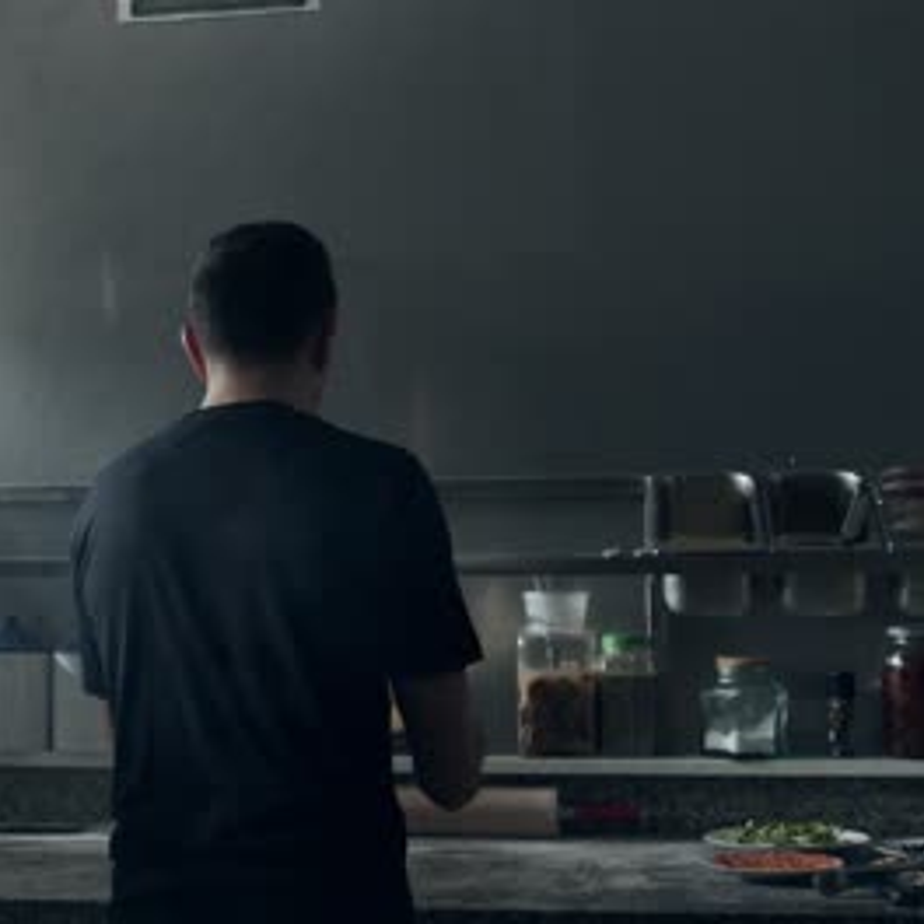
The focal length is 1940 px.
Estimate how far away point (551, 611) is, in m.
2.834
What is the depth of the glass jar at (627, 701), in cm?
279.9
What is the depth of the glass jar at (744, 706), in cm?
279.3
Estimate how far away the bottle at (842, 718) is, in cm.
277.5
